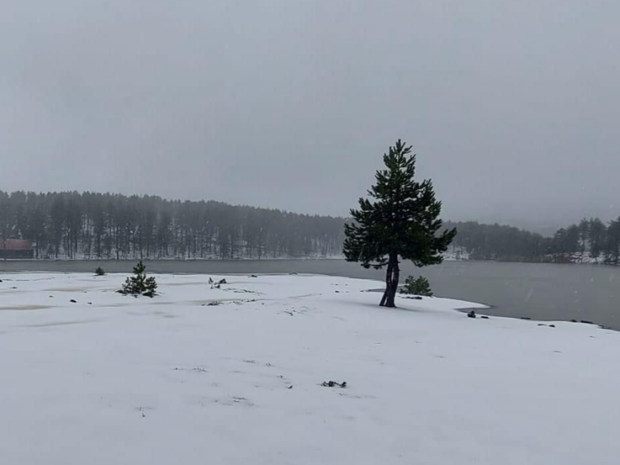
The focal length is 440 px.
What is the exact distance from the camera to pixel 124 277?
3957 centimetres

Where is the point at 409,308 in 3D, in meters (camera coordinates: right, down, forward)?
(5.46, 4.23, 24.61)

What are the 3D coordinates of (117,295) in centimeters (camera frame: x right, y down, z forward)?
(-977, 319, 2138)

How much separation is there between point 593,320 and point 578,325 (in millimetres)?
5457

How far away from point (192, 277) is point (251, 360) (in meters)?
38.6

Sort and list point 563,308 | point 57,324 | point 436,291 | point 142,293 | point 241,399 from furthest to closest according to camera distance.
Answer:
point 436,291 → point 563,308 → point 142,293 → point 57,324 → point 241,399

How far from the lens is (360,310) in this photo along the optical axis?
21.1 metres

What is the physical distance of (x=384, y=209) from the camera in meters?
24.5

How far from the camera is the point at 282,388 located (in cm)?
646

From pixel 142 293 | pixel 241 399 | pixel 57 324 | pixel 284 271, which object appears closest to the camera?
pixel 241 399

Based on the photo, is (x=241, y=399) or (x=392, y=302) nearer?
(x=241, y=399)

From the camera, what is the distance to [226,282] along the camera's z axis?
3856cm

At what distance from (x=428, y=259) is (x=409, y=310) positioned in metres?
2.94

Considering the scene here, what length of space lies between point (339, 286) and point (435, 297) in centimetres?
940

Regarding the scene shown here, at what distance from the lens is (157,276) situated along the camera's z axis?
46.5 m

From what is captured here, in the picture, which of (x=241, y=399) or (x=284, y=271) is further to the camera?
(x=284, y=271)

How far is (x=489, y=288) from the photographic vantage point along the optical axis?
155 ft

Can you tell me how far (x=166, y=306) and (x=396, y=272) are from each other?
1270 centimetres

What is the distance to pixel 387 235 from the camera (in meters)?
23.6

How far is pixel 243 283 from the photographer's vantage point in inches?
1532

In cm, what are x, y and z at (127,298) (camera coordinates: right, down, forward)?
(-869, 315, 2009)

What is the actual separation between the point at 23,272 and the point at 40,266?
74.4 ft

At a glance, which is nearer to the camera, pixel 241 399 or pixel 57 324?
pixel 241 399
